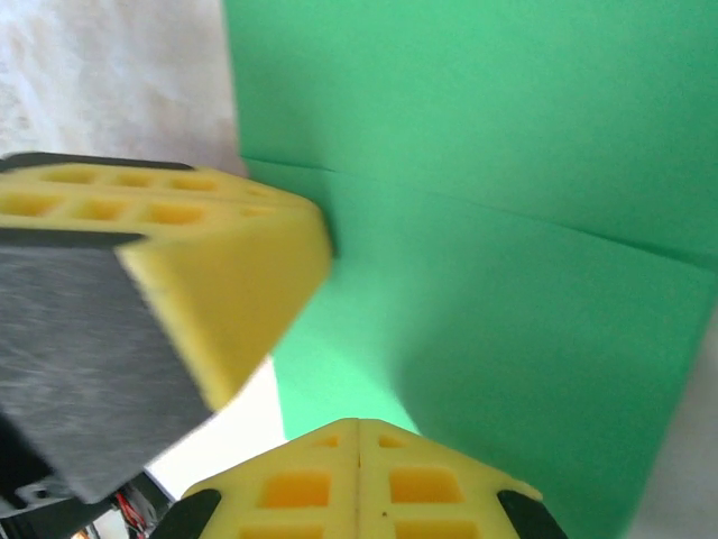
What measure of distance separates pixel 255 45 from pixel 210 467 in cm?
19.2

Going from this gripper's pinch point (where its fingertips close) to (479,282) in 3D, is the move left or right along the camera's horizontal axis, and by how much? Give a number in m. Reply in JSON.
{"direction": "right", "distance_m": 0.020}

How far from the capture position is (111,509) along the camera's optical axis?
355mm

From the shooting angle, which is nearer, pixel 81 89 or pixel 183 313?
pixel 183 313

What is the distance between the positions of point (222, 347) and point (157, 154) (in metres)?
0.088

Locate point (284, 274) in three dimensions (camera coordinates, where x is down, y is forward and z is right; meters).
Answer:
(0.000, 0.083, -0.014)

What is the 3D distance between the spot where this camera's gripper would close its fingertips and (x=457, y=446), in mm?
20

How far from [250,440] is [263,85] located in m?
0.129

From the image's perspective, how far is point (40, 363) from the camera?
61mm

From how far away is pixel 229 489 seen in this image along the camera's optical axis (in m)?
0.063

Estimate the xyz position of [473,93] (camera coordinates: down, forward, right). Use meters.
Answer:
(-0.027, 0.065, 0.017)

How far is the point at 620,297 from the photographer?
2.42 inches

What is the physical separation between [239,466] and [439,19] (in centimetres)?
7.5

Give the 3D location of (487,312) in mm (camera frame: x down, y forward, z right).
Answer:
(7, 77, 22)

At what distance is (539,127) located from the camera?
0.061 m

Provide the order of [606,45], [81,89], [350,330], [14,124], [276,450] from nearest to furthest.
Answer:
1. [606,45]
2. [276,450]
3. [350,330]
4. [81,89]
5. [14,124]

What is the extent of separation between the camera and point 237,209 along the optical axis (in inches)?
3.21

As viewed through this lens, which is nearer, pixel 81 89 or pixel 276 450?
pixel 276 450

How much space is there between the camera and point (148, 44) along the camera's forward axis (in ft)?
0.379

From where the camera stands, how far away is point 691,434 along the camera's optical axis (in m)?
0.062

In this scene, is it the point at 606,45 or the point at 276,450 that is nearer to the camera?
the point at 606,45

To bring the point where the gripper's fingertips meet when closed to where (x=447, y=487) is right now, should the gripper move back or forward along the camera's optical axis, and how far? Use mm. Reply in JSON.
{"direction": "back", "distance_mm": 24}

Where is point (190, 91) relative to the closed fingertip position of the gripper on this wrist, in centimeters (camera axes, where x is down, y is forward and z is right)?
(-8.2, 1.8, -4.4)

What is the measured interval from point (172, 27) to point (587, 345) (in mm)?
115

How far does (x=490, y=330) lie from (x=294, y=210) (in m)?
0.043

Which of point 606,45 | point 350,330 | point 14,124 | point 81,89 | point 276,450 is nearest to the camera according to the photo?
point 606,45

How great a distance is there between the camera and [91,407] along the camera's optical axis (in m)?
0.066
